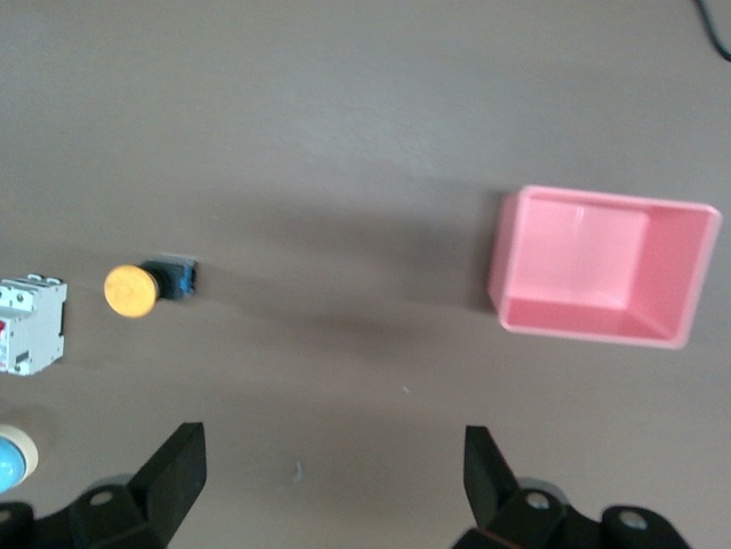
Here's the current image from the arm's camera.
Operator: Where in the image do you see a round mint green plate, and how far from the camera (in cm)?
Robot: Not in view.
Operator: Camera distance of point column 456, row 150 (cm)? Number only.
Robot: 37.9
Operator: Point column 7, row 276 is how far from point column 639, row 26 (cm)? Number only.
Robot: 59.4
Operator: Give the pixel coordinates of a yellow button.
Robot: column 131, row 292
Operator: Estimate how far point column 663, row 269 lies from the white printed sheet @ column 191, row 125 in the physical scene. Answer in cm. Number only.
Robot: White printed sheet not visible.
